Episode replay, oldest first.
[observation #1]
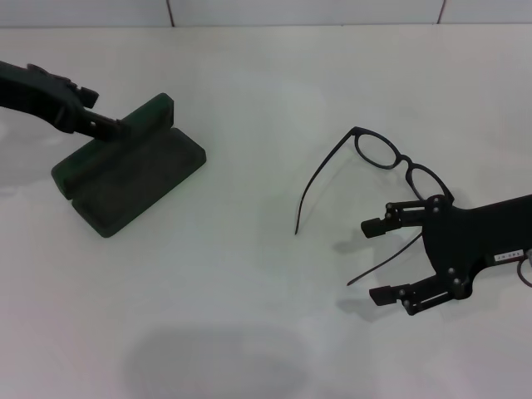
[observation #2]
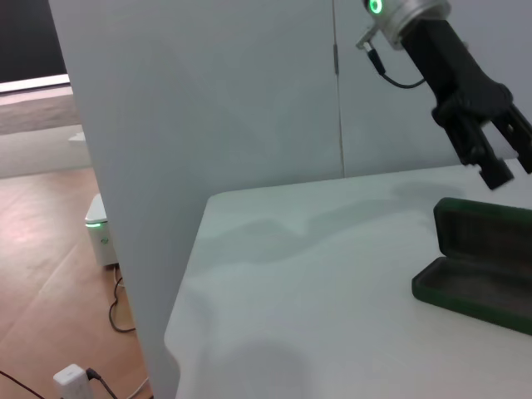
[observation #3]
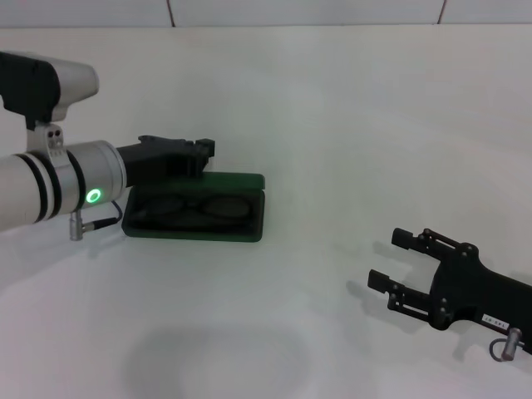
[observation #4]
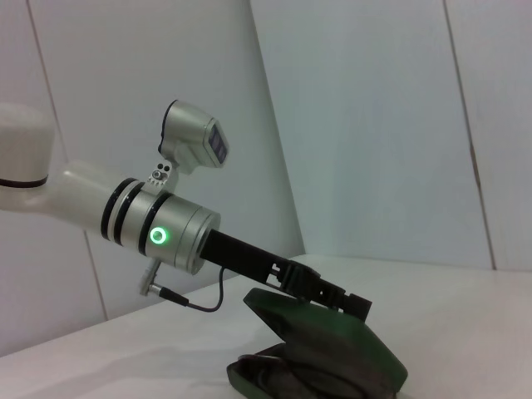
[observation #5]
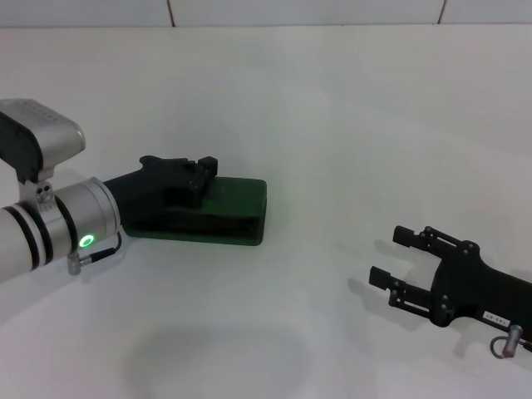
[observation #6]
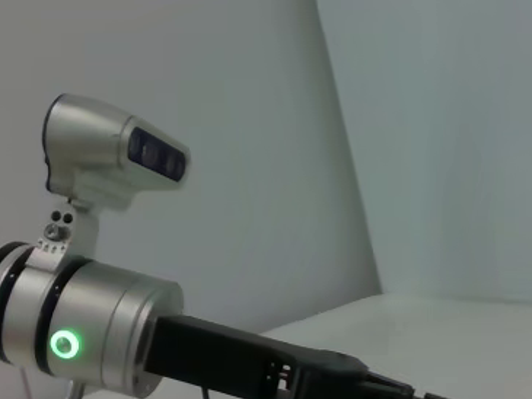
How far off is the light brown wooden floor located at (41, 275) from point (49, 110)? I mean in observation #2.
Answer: 7.6 ft
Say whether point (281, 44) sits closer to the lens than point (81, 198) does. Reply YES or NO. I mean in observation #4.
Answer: NO
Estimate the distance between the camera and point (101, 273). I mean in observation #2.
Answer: 7.2 ft
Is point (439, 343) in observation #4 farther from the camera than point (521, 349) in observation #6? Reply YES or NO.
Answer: NO
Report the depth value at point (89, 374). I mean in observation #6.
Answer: 1.3 ft
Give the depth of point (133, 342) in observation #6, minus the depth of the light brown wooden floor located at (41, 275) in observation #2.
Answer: -6.0 ft
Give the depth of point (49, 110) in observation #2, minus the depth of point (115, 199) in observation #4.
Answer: 12.2 ft
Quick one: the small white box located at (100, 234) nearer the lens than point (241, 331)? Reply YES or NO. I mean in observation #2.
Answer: NO
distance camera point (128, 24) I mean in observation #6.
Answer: 2.8 ft
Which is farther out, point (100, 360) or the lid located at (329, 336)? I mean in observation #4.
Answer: Point (100, 360)
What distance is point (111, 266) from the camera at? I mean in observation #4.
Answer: 2.7 ft
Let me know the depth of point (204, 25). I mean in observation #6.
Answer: 3.0 ft
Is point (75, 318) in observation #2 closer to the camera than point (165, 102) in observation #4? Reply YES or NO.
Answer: NO
